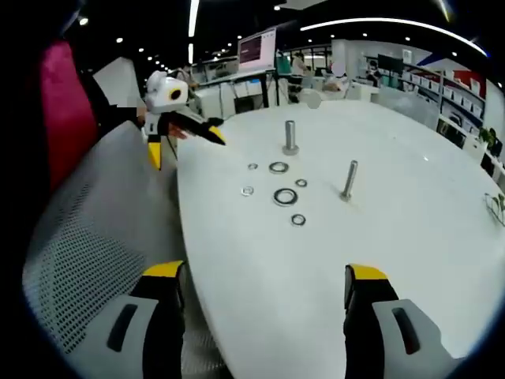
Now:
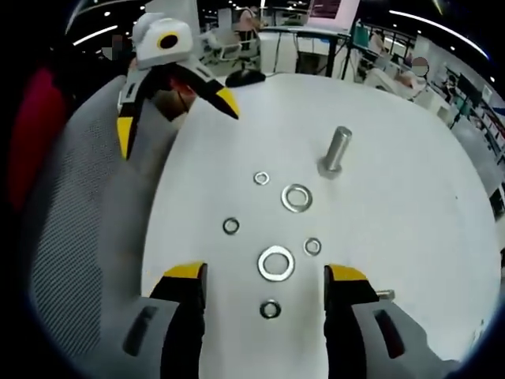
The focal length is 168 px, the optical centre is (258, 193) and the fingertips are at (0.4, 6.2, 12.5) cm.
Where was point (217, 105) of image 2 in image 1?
[210, 138]
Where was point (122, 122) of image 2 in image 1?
[153, 146]
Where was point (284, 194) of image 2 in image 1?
[270, 168]
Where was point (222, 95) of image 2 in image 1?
[213, 131]
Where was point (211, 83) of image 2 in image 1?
[203, 124]
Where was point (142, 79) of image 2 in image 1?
[157, 120]
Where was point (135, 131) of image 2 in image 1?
[161, 154]
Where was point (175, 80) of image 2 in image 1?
[173, 125]
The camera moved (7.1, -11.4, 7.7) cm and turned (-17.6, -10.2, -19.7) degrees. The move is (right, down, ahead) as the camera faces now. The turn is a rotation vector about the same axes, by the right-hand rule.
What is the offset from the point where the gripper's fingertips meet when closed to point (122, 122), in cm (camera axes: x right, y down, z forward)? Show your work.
In image 1: (153, 146)
Lens distortion: too large to triangulate
Depth ≈ 13.1 cm
Right of the camera ≈ -15.5 cm
Down from the camera ≈ -8.0 cm
From the fingertips = (right, down, depth) − fingertips = (-15.5, -8.0, 13.1) − (0.4, 6.2, 12.5) = (-15.9, -14.2, 0.6) cm
Would the fingertips close on that exact spot? no
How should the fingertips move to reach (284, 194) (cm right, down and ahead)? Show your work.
In image 1: (270, 168)
Lens distortion: small
Corrected for the turn = (270, 168) rotated by (17.6, 10.2, 19.7) degrees = (322, 122)
Parallax in y = 122 − 194 = -72 px
Pixels from centre = 122 − 193 = -71 px
Depth = (focal length × move down − pixels from centre × move ahead) ÷ parallax = (168 × (-11.4) − (-71) × 7.7) ÷ (-72) = (-1915.2 − (-546.7)) ÷ (-72) = -1368.5 ÷ (-72) = 19.0 cm
Right of the camera = (x − centre x) × depth ÷ focal length = (284 − 258) × 19.0 ÷ 168 = 2.9 cm
Down from the camera = (y − centre y) × depth ÷ focal length = (194 − 193) × 19.0 ÷ 168 = 0.1 cm
From the fingertips = (right, down, depth) − fingertips = (2.9, 0.1, 19.0) − (0.4, 6.2, 12.5) = (2.5, -6.1, 6.5) cm
Would the fingertips close on that exact spot? no
